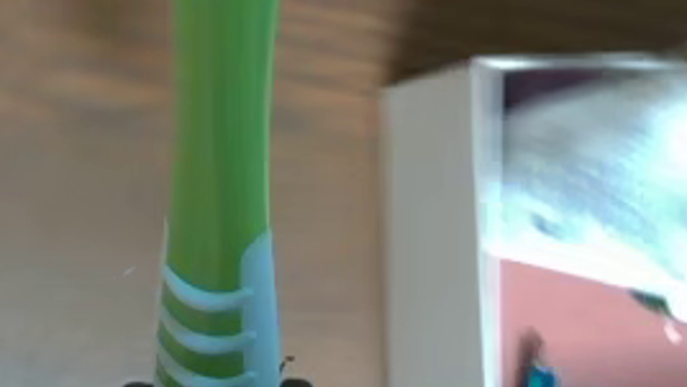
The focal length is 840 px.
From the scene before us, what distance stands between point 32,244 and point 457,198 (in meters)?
0.166

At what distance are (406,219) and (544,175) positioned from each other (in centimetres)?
9.2

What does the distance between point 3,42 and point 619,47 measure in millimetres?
280

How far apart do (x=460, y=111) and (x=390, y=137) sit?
6.8 cm

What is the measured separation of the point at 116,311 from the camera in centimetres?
33.4

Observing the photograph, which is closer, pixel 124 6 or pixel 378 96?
pixel 124 6

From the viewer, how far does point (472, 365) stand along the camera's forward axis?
11.60 inches

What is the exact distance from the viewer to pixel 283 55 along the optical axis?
14.05 inches

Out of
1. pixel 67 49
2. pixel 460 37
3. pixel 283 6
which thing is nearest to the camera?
pixel 67 49

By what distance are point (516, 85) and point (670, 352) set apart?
19.0 cm

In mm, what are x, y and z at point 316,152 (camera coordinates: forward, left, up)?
(362, 13, 18)

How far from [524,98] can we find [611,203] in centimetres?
5.9

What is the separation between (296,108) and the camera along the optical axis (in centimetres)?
35.9

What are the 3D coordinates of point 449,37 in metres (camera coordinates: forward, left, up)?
(0.383, -0.046, 0.071)

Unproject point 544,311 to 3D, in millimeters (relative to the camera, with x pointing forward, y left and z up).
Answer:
(397, -87, -52)

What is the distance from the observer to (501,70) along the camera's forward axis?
11.33 inches

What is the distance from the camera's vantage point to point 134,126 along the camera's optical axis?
0.335 m

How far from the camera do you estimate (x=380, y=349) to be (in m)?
0.372

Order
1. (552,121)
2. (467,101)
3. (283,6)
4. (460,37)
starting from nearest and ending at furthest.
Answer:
(552,121) < (467,101) < (283,6) < (460,37)

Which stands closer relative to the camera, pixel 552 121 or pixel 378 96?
pixel 552 121

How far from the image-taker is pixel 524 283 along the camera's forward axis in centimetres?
39.4

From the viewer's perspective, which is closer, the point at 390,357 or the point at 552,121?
the point at 552,121

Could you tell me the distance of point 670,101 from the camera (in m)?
0.225
